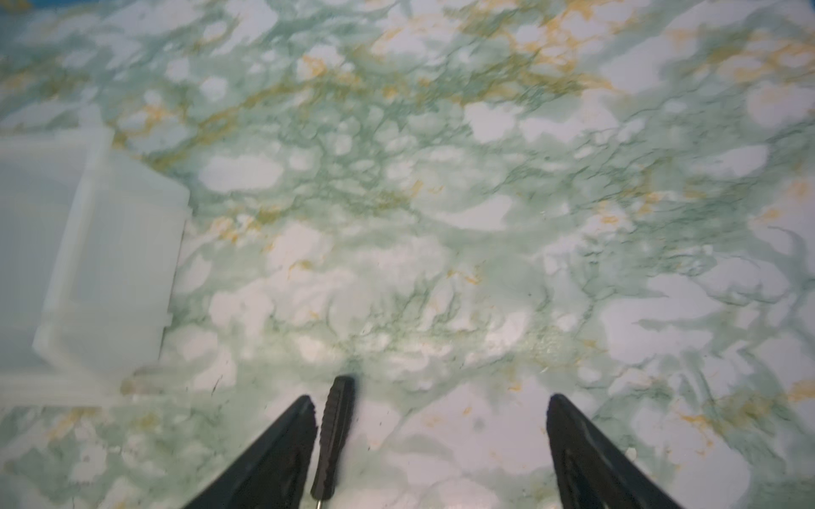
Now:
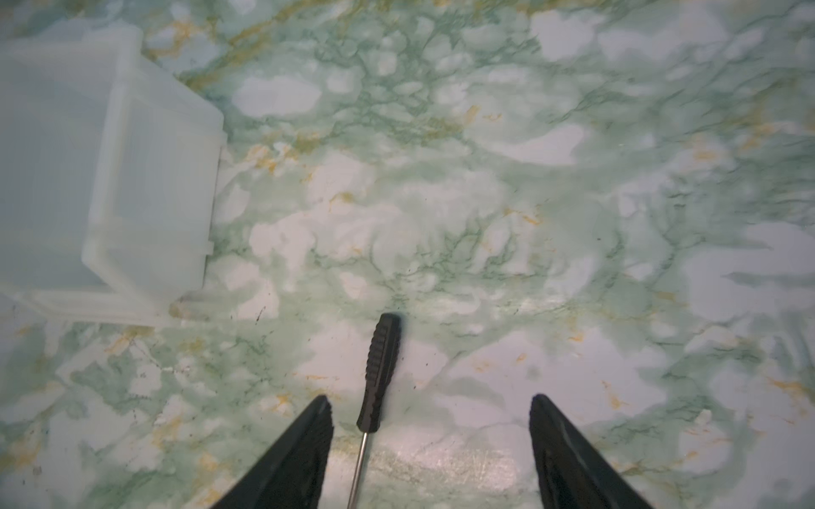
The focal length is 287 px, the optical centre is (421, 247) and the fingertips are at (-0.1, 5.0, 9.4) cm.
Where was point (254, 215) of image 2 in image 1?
[214, 284]
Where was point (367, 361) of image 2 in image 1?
[321, 425]
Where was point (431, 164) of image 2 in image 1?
[382, 232]
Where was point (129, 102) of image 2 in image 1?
[95, 193]
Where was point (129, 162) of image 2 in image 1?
[90, 248]
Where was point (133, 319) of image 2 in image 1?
[79, 400]
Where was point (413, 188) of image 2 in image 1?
[366, 254]
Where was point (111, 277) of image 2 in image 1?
[61, 360]
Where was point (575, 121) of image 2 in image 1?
[504, 193]
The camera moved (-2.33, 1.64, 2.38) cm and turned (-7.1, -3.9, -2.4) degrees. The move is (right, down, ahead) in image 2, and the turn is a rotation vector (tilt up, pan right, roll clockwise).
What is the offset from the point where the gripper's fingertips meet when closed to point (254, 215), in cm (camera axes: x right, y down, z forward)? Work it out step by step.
Match in image 1: (214, 284)
Lens distortion: small, but non-square pixels can throw off triangulation
Estimated depth ≈ 23.6 cm
Right of the camera ≈ -13.9 cm
Down from the camera ≈ -2.5 cm
Offset = (right, down, depth) - fingertips = (-13.9, -2.5, 23.6) - (-0.1, 5.0, 9.4) = (-13.8, -7.5, 14.2) cm
Would the fingertips close on that exact spot? no
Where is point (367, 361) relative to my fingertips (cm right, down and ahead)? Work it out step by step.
Match in image 1: (321, 425)
Lens distortion: small
With the camera's turn undone = (321, 425) rotated by (7.1, 3.9, 2.4) degrees = (342, 373)
Shift in x = 342 - 367 = -25 px
Pixels from centre = 342 - 421 = -79 px
Depth = (focal length * move right - pixels from centre * move ahead) / shift = (287 * (-2.33) - (-79) * 2.38) / (-25) = (-668.71 - (-188.02)) / (-25) = -480.69 / (-25) = 19.2 cm
Right of the camera ≈ -3.6 cm
Down from the camera ≈ 7.2 cm
Offset = (right, down, depth) - fingertips = (-3.6, 7.2, 19.2) - (-0.1, 5.0, 9.4) = (-3.5, 2.2, 9.8) cm
Would the fingertips close on that exact spot? no
